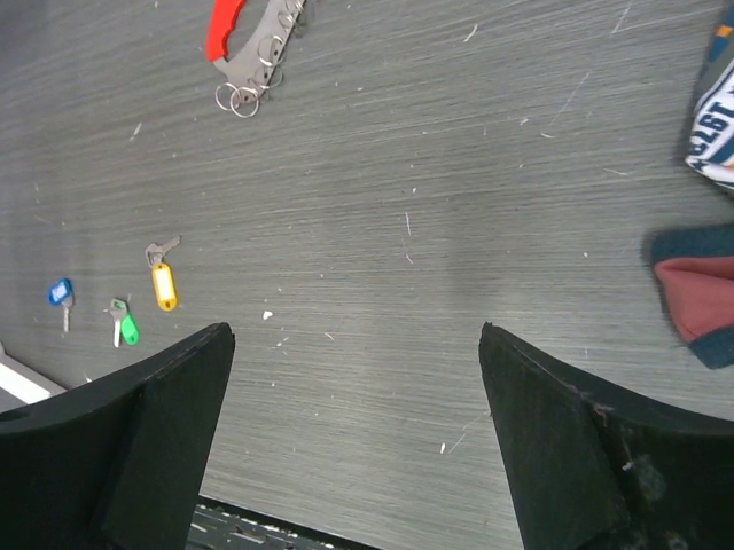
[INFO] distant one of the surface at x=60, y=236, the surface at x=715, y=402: surface at x=60, y=236
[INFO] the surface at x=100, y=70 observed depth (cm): 47
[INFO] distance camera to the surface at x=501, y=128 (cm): 30
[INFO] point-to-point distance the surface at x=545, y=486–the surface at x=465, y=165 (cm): 25
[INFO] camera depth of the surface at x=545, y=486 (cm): 10
